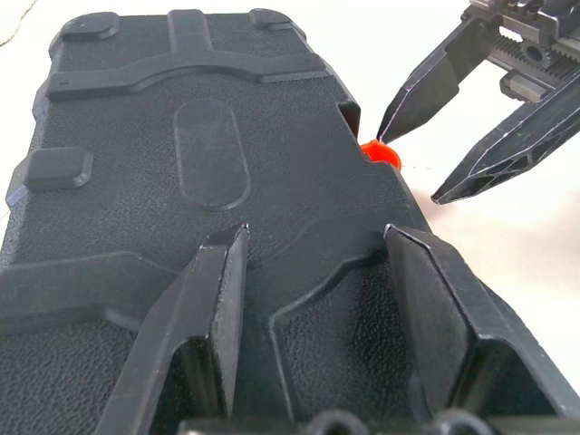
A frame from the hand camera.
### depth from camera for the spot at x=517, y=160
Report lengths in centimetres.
13.2 centimetres

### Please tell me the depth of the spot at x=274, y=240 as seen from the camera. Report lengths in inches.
4.2 inches

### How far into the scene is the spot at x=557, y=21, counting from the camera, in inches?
5.3 inches

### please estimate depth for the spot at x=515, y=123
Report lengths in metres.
0.131 metres

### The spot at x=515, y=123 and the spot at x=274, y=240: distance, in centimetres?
10.0 centimetres

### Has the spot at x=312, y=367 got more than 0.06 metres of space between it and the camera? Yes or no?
Yes

